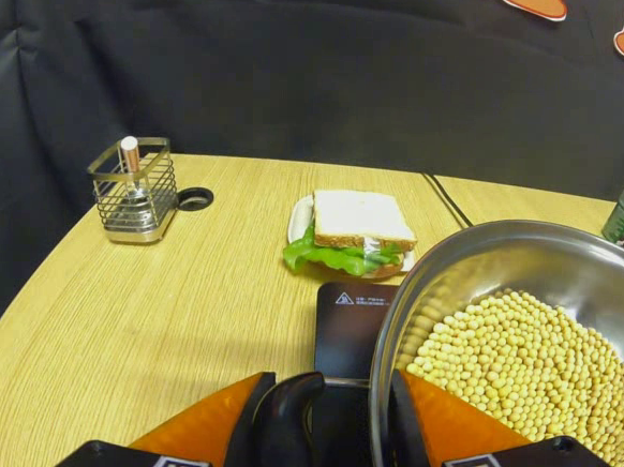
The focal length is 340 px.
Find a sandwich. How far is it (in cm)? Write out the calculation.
Pixel: (357, 238)
Opposite edges: (307, 228), (415, 239)
Size in the image = √((415 − 307)² + (239 − 228)²) = 109 px
Real size ≈ 11.4 cm
Distance = focal length × real size ÷ size in the image = 340 × 11.4 ÷ 109 = 35.6 cm
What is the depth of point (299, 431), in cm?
10.1
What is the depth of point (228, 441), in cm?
8.5
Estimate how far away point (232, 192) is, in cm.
47.2
